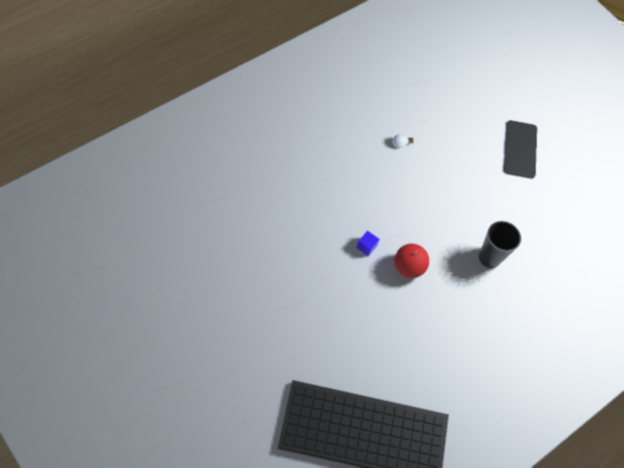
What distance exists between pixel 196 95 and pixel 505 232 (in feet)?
2.432

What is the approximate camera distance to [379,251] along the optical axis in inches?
66.52

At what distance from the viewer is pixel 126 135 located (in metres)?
1.761

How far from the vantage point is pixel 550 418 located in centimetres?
155.8

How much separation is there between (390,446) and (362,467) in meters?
0.065

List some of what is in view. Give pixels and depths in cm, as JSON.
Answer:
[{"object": "cube", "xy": [368, 243], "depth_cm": 165.9}, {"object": "phone", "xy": [521, 149], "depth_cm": 183.3}]

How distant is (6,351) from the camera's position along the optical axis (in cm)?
151.8

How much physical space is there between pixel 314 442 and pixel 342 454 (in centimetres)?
5.6

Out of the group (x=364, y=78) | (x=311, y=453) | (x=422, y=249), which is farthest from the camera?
(x=364, y=78)

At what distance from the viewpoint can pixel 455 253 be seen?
5.593ft

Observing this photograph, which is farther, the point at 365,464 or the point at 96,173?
the point at 96,173

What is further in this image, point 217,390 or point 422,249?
point 422,249

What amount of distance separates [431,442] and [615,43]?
3.717ft

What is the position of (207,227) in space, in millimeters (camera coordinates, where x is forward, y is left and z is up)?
(1677, 216, 13)

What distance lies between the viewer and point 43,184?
5.533 ft

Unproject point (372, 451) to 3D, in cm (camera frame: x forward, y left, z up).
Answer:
(148.0, -11.1, -39.5)

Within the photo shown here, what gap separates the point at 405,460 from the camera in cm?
148.1

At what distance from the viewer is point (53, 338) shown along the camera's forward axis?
1.538m
